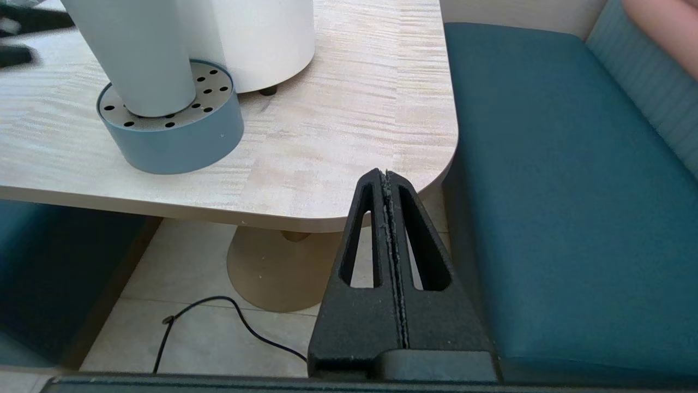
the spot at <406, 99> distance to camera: 41.3 centimetres
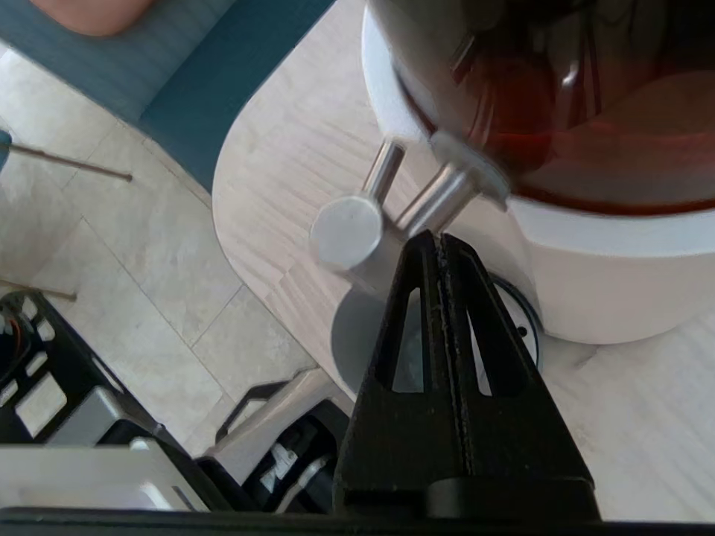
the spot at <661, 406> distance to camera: 31.1 centimetres
